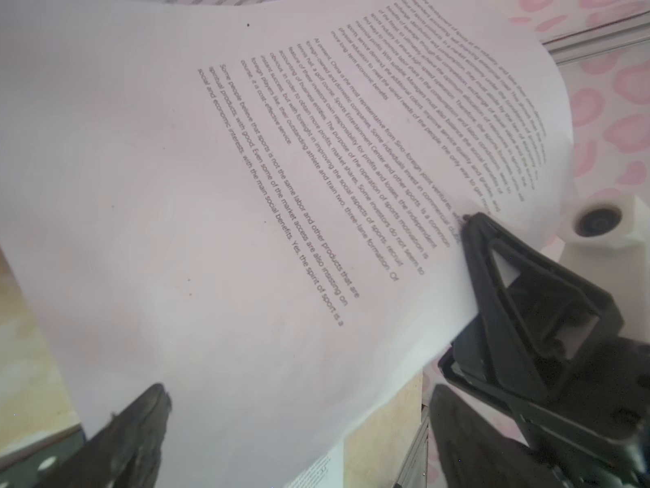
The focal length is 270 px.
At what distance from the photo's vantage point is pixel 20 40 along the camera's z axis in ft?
0.33

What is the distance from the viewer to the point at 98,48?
0.387 ft

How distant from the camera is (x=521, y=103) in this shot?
174 millimetres

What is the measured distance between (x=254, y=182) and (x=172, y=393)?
90mm

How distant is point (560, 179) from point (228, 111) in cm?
20.0

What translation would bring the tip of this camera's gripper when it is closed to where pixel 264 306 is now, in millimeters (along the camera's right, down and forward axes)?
(-15, -26, 21)

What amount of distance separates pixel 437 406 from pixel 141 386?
0.360ft

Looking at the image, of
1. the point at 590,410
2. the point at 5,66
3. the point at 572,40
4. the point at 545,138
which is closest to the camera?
the point at 5,66

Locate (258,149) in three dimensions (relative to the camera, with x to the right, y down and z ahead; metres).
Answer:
(-0.034, -0.044, 0.133)

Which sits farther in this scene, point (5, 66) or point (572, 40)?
point (572, 40)

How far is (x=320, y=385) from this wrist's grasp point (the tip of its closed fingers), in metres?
0.03

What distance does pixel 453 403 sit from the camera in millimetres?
86

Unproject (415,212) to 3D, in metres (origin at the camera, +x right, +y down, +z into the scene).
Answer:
(0.044, -0.014, 0.141)

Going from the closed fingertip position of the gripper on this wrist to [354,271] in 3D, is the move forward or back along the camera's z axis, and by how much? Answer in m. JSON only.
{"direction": "forward", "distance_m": 0.033}

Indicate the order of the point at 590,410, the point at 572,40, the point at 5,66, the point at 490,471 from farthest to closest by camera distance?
1. the point at 572,40
2. the point at 590,410
3. the point at 5,66
4. the point at 490,471

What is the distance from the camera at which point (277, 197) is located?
0.420ft

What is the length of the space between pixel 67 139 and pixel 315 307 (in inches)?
4.94

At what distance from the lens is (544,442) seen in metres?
0.15

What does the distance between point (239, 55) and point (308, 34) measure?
0.04m

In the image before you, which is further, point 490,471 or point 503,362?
point 503,362

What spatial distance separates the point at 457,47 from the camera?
7.08 inches

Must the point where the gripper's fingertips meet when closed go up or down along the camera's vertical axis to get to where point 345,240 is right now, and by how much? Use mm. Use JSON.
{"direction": "up", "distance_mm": 52}

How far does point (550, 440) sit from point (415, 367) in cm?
7.3

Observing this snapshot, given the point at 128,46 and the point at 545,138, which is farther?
the point at 545,138

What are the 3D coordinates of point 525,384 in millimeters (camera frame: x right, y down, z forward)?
(90, 60, 135)

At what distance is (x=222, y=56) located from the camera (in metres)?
0.14

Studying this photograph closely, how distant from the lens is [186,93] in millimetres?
131
